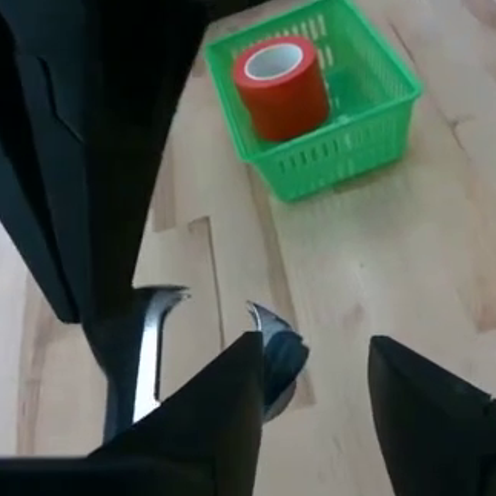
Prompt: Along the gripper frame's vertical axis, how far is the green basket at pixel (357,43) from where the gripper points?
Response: 0.089 m up.

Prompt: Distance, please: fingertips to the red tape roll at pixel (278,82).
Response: 0.292 m.

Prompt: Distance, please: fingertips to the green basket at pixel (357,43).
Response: 0.342 m.

